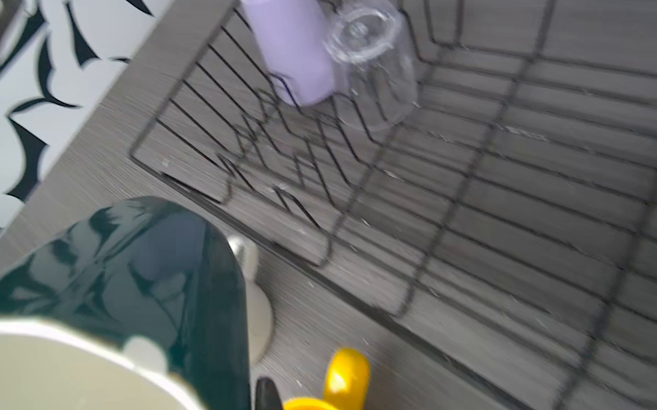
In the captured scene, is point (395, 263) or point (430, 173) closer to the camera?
point (395, 263)

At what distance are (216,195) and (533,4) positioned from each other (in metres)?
0.398

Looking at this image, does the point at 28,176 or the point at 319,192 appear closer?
the point at 319,192

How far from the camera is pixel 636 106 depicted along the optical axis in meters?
0.376

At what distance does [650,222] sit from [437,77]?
20.6cm

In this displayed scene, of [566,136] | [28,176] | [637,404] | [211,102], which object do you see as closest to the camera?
[637,404]

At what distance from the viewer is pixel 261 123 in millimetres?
472

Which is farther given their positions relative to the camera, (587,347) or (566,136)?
(566,136)

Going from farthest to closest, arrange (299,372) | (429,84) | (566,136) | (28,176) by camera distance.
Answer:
(28,176) → (429,84) → (566,136) → (299,372)

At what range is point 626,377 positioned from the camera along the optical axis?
0.304 meters

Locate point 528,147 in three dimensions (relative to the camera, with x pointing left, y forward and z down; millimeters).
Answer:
(-170, 381, -50)

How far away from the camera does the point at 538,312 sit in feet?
1.074

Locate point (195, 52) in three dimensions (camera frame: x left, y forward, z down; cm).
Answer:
(22.3, 57.6, -23.9)

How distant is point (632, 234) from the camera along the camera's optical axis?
1.104 feet

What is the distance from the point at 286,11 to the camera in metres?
0.338

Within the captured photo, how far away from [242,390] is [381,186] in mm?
327

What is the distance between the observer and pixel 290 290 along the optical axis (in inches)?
14.85

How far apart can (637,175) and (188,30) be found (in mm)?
605

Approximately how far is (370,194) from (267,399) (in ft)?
1.034

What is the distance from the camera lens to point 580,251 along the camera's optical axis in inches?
13.26

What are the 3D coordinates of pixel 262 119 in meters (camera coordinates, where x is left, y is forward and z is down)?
(0.090, 0.478, -0.106)

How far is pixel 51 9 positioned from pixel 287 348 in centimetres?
64.7

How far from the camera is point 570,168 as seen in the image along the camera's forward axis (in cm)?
36.6
